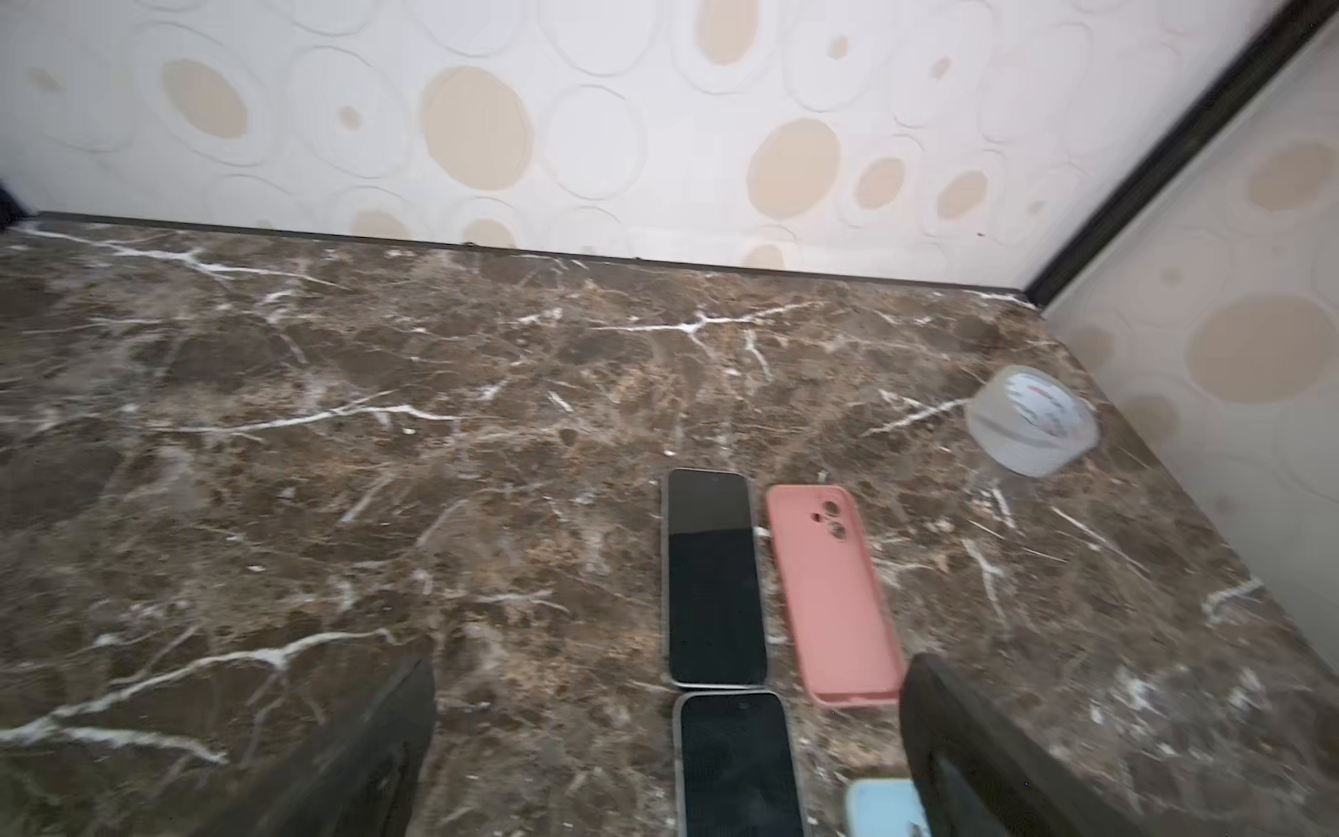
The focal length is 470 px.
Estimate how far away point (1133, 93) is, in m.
0.502
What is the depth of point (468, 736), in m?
0.262
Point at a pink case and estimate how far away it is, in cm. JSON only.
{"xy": [848, 649], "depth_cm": 32.5}
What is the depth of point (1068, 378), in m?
0.554
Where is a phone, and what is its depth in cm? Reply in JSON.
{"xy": [713, 591], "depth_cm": 32.7}
